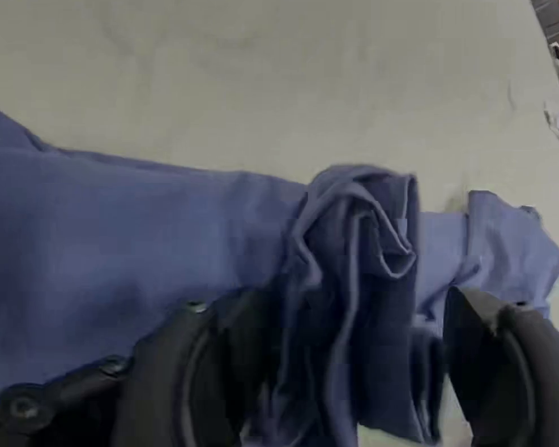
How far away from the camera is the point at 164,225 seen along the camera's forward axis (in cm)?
13.3

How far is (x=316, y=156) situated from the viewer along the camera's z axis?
0.18 meters

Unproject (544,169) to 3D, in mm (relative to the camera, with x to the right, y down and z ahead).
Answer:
(435, -69, 404)

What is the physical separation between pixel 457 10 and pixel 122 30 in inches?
15.77

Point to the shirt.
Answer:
[356,240]

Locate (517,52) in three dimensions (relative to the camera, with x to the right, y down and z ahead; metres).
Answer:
(0.446, -0.310, 0.430)

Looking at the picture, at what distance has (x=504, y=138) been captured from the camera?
325 mm

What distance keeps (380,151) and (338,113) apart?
0.04 meters

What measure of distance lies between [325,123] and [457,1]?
13.11 inches

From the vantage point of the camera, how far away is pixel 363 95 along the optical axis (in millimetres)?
202

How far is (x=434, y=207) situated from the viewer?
234mm

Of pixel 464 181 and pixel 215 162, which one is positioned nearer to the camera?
pixel 215 162

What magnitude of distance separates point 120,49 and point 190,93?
0.135 feet

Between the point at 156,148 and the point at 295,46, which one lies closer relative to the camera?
the point at 156,148

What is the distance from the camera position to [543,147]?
1.375ft

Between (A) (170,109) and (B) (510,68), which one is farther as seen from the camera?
(B) (510,68)

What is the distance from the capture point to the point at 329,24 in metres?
0.19

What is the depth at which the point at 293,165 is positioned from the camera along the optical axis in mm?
172
